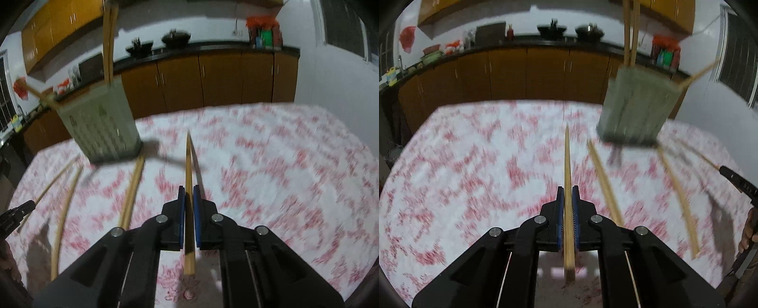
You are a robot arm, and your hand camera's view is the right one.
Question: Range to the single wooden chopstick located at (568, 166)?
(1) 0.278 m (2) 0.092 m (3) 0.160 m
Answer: 3

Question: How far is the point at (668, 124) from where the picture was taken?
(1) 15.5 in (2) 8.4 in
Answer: 1

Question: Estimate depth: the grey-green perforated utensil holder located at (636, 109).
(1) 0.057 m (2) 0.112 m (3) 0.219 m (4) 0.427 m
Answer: 3

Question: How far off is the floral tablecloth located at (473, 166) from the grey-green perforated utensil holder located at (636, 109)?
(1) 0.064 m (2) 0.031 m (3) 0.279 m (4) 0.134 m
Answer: 3

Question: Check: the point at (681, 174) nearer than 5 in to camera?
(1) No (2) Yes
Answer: 1

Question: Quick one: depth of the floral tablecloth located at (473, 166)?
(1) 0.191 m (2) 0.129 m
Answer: 1

